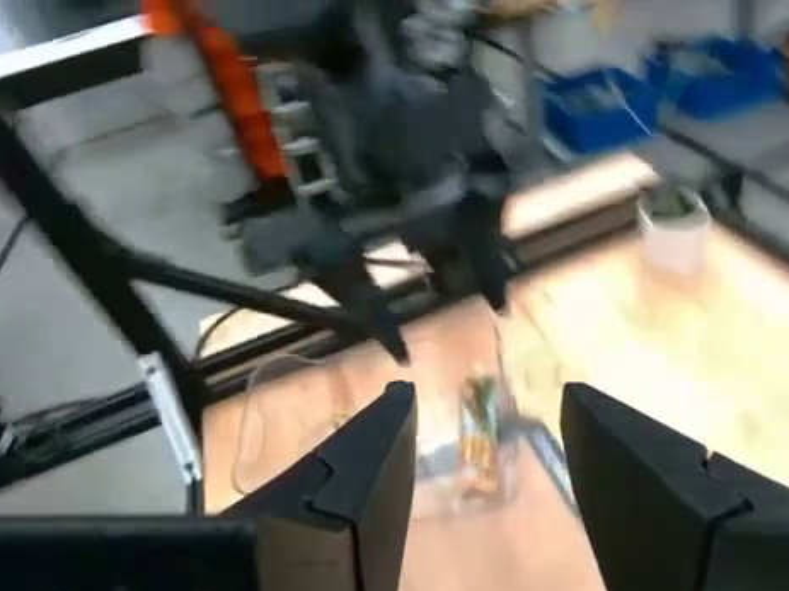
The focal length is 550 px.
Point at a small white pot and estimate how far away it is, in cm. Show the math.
Pixel: (675, 237)
Opposite edges: (644, 238), (708, 230)
Size in pixels = √((708 - 644)² + (238 - 230)²) = 64 px
Real size ≈ 7.3 cm
Distance = focal length × real size / size in pixels = 550 × 7.3 / 64 = 62.7 cm
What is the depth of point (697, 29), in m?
3.217
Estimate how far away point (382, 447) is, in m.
0.075
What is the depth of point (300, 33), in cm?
24.5
